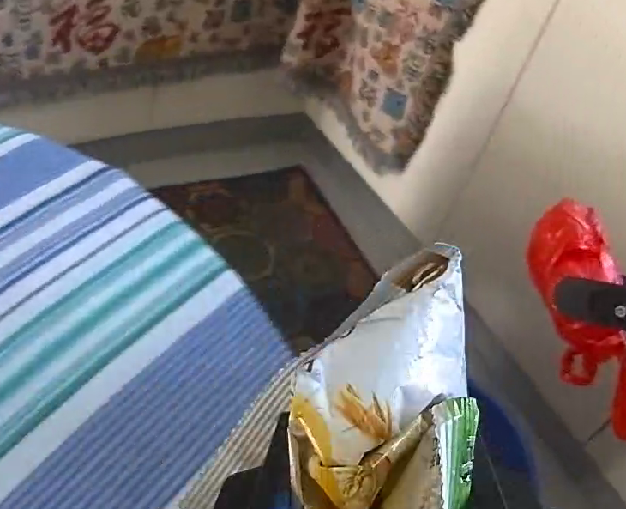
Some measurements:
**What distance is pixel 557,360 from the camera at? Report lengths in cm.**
67.3 cm.

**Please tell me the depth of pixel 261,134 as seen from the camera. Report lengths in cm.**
111.8 cm.

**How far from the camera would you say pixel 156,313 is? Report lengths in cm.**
30.3 cm.

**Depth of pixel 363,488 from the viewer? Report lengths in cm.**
9.0 cm.

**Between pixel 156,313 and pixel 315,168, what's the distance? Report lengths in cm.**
92.1 cm.

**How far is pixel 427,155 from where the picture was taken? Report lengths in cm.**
85.4 cm.

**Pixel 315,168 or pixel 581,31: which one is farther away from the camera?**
Pixel 315,168.

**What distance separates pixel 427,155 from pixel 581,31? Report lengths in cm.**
35.7 cm.

